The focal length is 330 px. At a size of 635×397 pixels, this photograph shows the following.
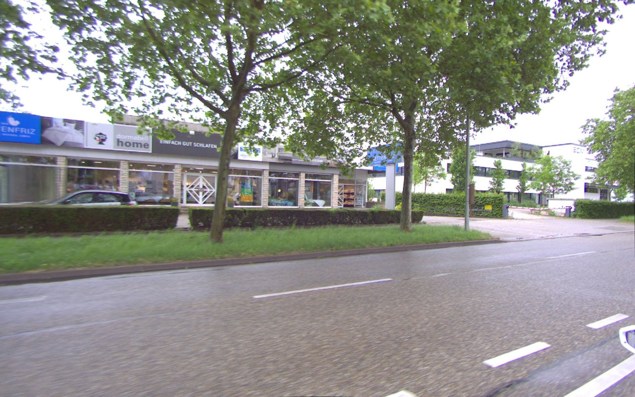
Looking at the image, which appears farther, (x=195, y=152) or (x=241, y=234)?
(x=195, y=152)

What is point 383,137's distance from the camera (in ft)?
57.3

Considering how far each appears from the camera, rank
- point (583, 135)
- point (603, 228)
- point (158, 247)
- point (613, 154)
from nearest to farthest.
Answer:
point (158, 247), point (603, 228), point (613, 154), point (583, 135)

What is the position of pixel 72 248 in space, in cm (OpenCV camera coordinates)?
(-581, 108, 766)

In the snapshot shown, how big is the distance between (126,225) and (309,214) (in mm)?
7943

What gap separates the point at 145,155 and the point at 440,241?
17.7 meters

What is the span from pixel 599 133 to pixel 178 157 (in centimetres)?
3605

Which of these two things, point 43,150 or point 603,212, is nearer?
point 43,150

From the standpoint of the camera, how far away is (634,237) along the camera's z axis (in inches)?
569

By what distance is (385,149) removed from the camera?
17.7m

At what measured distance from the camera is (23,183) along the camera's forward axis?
1995 cm

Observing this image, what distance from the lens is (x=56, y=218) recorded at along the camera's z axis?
450 inches

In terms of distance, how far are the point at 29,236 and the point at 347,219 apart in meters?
12.7

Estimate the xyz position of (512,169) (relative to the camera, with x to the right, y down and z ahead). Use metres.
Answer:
(33.45, -5.28, 56.57)

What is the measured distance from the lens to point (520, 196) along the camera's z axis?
171 ft

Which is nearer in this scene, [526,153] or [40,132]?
[40,132]

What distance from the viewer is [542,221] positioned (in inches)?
857

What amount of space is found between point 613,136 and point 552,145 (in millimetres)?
31341

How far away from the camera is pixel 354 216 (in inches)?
700

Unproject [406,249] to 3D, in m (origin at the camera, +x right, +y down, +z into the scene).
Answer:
(2.99, 1.61, 11.19)

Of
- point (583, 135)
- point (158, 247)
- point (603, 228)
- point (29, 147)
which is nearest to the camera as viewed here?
point (158, 247)

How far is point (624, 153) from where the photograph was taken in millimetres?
26936

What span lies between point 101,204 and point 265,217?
6.50m
